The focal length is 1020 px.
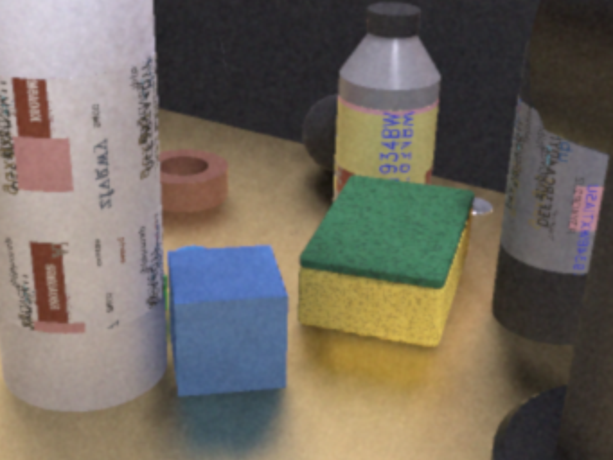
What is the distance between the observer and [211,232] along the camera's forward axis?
0.600 meters

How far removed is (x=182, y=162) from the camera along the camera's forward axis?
0.658 metres

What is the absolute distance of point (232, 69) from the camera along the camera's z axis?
1.038 m

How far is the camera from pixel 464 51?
898 mm

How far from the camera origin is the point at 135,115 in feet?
1.307

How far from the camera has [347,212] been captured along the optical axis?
1.768 feet

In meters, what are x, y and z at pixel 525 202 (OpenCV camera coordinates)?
(0.103, -0.013, 0.480)

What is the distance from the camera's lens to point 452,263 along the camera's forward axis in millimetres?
498

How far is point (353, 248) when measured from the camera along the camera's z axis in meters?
0.501

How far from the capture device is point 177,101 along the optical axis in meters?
1.093

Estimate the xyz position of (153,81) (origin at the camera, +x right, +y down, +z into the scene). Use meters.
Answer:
(-0.061, -0.060, 0.409)
